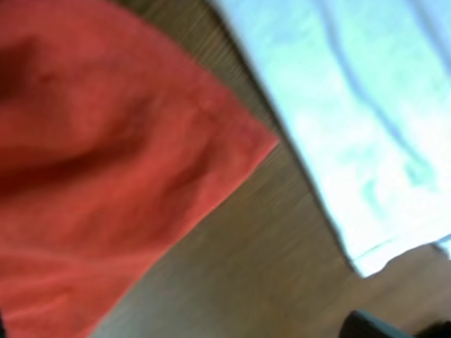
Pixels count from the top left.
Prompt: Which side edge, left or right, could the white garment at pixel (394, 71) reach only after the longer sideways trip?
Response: Left.

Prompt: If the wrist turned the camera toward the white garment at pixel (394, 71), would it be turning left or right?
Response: Right.

